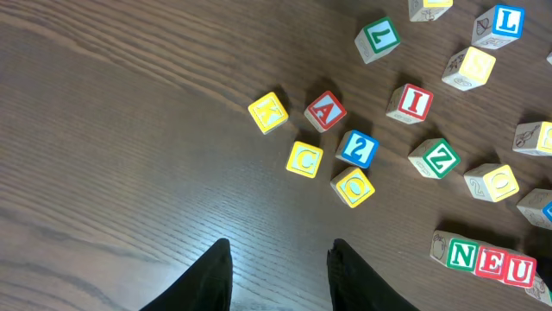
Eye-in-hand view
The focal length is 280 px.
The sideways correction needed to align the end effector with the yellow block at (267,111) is 0.9 cm left.
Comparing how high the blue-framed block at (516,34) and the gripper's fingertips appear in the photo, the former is higher.
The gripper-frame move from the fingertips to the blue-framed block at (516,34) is 24.0 cm right, 5.8 cm up and 23.4 cm forward.
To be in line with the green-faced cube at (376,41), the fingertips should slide 9.8 cm right.
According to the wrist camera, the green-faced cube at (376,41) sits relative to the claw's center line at 5.2 cm up.
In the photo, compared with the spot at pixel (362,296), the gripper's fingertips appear higher.
